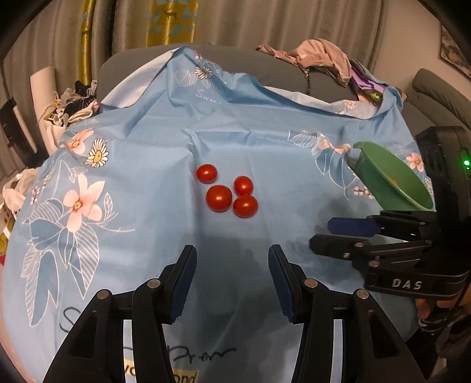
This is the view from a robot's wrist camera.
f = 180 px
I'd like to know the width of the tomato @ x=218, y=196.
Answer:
3.0 centimeters
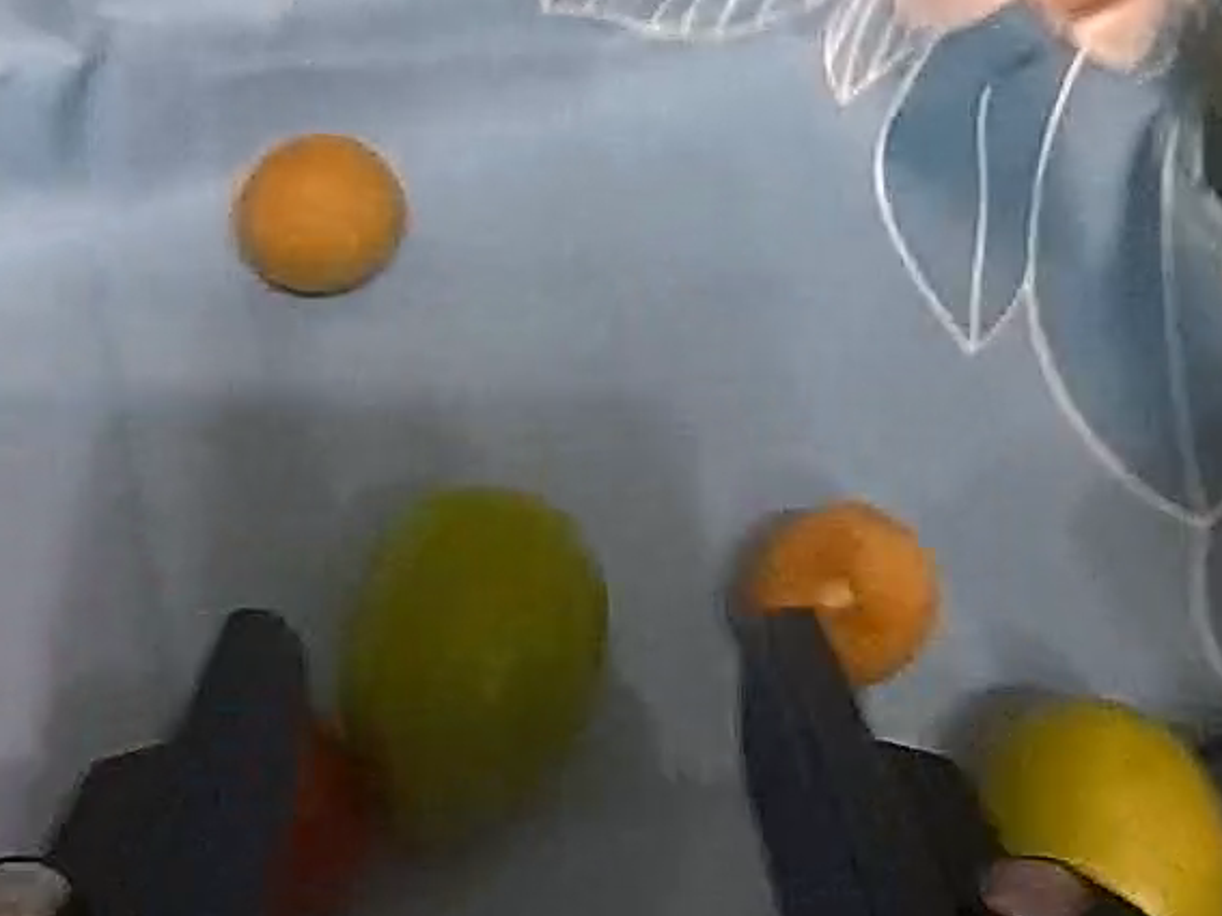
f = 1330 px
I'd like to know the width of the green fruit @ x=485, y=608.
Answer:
3.2 centimeters
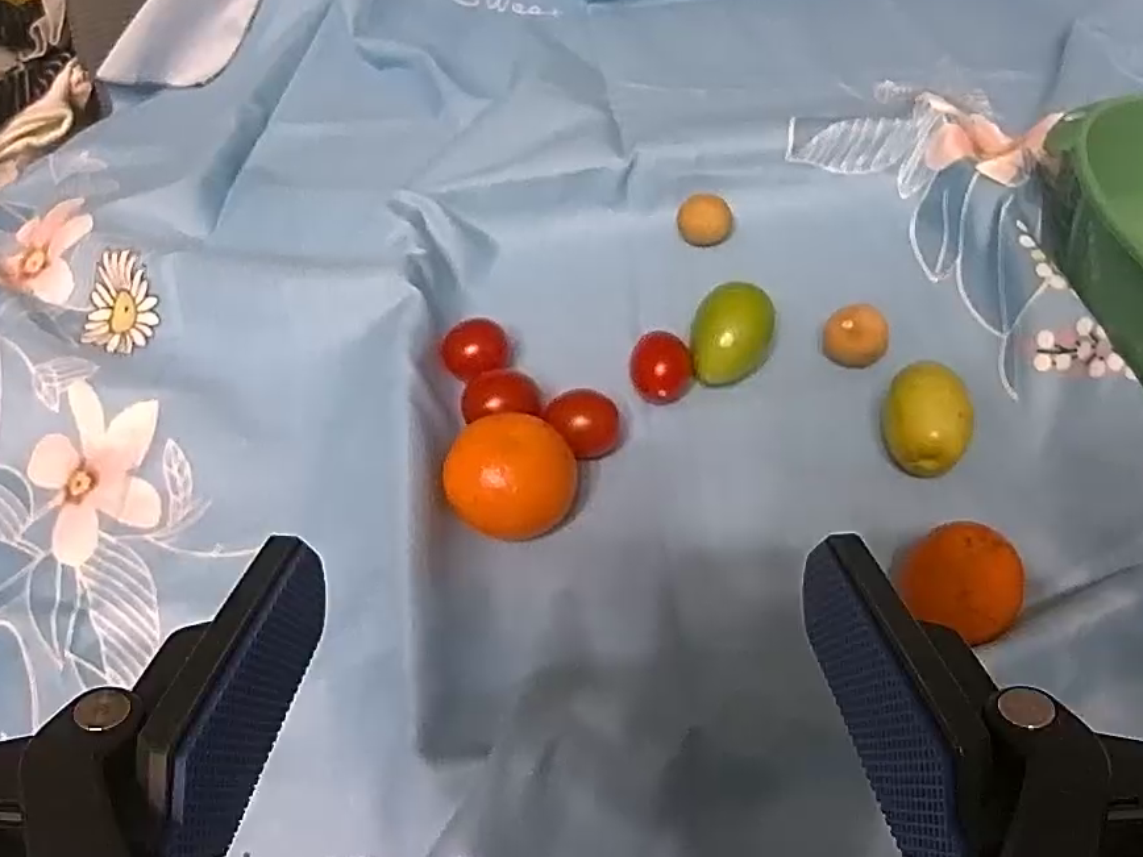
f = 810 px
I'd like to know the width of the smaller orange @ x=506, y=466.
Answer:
4.6 centimeters
